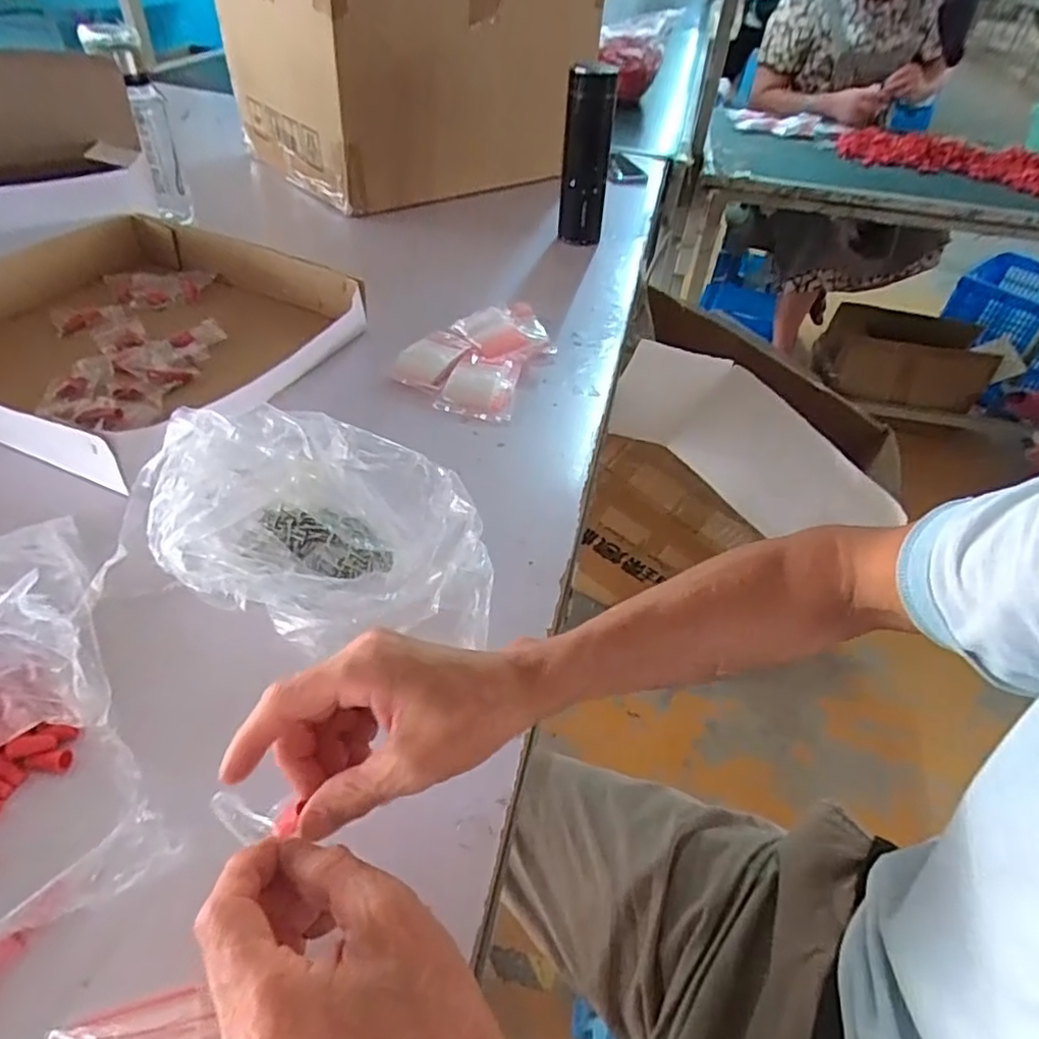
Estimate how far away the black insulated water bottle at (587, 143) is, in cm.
89.3
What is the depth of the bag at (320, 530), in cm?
44.7
